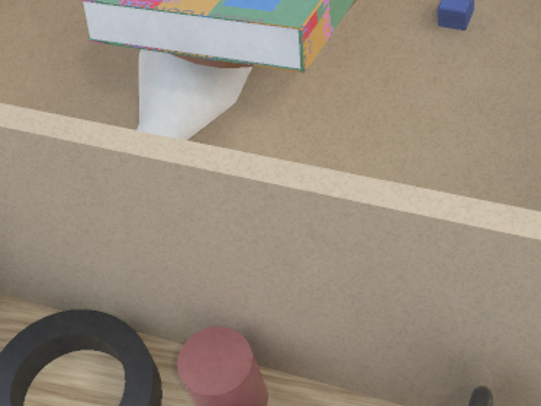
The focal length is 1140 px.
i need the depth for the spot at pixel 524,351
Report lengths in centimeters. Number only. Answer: 57.3
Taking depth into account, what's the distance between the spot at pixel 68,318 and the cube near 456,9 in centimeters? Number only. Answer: 34.6
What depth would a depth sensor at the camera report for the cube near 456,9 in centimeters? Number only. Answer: 82.3
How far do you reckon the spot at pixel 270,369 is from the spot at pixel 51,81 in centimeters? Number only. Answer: 30.8
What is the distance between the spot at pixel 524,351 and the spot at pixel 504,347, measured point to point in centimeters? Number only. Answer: 1.0
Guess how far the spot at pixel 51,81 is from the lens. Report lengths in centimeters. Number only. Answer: 87.9
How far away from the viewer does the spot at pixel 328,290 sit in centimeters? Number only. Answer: 59.4
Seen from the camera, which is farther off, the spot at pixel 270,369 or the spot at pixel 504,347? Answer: spot at pixel 270,369
